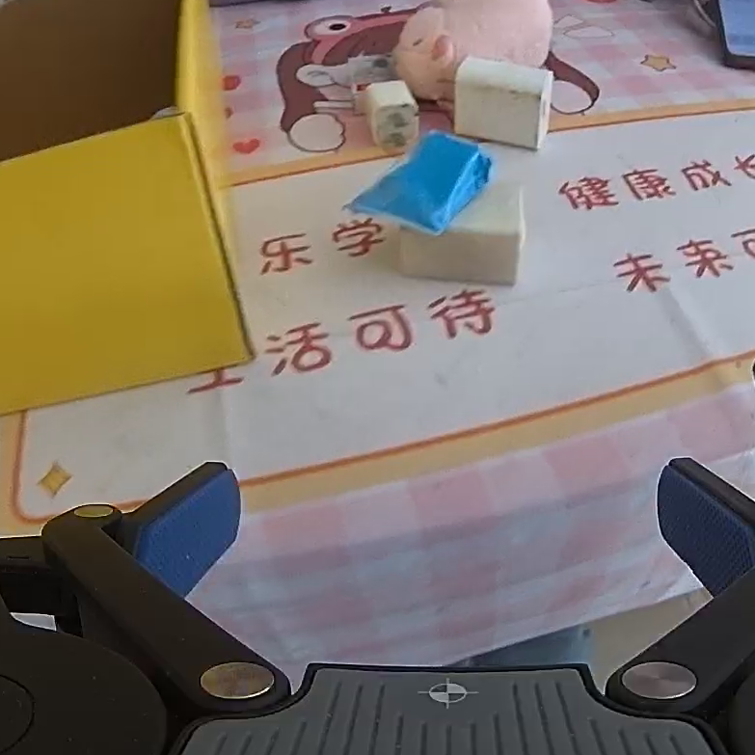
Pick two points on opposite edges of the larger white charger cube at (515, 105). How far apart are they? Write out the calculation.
True span ~ 5.5 cm
Opposite edges: (454, 94), (550, 112)
Apparent span = sqrt((550 - 454)**2 + (112 - 94)**2) = 98 px
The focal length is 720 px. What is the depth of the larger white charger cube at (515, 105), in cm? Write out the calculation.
Depth = focal length * true span / apparent span = 720 * 5.5 / 98 = 40.4 cm
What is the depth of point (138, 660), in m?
0.064
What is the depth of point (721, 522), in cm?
10.6
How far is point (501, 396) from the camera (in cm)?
28.3
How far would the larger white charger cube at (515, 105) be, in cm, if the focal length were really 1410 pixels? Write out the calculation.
Depth = focal length * true span / apparent span = 1410 * 5.5 / 98 = 79.1 cm
